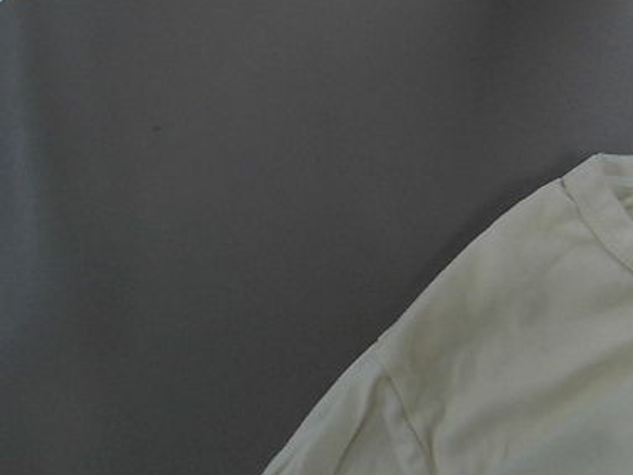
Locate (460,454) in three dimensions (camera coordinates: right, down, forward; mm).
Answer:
(63, 95, 347)

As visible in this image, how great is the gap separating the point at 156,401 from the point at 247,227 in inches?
3.89

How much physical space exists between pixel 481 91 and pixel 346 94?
0.229ft

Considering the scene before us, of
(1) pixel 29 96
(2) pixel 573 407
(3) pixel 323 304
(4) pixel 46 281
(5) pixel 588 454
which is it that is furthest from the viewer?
(1) pixel 29 96

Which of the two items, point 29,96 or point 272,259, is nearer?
point 272,259

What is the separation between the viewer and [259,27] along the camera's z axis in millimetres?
438

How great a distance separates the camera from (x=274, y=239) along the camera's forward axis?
39.9 cm

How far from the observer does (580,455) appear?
0.900 feet

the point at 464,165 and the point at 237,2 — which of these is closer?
the point at 464,165

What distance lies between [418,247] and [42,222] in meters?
0.21

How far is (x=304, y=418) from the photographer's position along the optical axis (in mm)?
371

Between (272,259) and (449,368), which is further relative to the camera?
(272,259)

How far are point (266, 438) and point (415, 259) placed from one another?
11.2 cm

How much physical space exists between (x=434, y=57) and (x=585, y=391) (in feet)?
0.60

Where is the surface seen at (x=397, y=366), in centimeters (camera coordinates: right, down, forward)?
(3.6, 5.8, 35.4)

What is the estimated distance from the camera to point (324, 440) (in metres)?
0.35

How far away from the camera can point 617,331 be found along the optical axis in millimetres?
346

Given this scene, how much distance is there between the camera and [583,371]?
0.34 meters

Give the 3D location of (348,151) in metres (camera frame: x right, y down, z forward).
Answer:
(0.017, -0.045, 0.403)

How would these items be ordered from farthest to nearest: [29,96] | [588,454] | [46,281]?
[29,96] → [46,281] → [588,454]

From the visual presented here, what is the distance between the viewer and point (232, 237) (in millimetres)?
405

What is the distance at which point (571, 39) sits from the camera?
15.36 inches
